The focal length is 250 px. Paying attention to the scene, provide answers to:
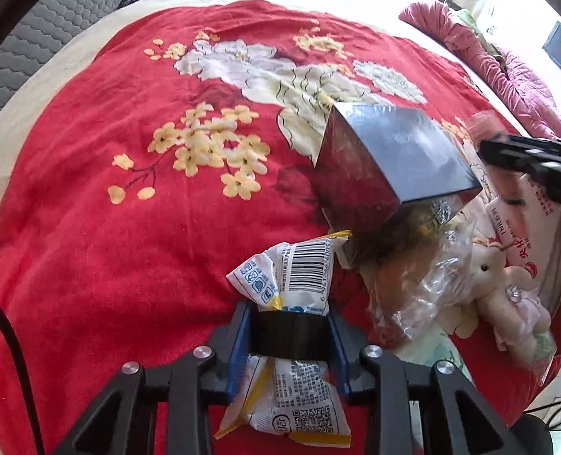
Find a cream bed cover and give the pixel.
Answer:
(52, 63)

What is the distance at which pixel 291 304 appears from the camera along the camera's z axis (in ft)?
0.322

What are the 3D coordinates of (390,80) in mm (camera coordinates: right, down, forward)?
(153, -213, 276)

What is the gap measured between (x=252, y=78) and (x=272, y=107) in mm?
64

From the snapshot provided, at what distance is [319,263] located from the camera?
4.13 inches

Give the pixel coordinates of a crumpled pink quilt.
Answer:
(524, 97)

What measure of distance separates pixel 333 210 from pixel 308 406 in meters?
0.114

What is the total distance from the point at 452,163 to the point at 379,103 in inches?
6.07

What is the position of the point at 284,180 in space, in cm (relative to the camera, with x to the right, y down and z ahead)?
(0.2, -3.2, 16.3)

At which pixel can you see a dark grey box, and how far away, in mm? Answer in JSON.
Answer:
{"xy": [395, 159], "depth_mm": 105}

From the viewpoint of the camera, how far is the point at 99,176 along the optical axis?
0.133 m

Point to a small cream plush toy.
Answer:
(502,286)

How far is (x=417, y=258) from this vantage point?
0.108m

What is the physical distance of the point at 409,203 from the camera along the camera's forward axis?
0.312 feet

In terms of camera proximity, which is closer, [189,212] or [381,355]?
[381,355]

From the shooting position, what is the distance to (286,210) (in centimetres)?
15.1

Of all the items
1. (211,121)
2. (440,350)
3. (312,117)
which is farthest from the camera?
(312,117)

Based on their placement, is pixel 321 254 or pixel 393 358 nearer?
pixel 393 358

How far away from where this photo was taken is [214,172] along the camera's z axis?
0.500 ft

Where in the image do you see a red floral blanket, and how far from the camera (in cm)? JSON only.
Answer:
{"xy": [132, 222], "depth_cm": 12.2}

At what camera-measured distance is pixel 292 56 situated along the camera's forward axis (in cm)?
26.3

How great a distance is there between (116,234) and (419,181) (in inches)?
6.26
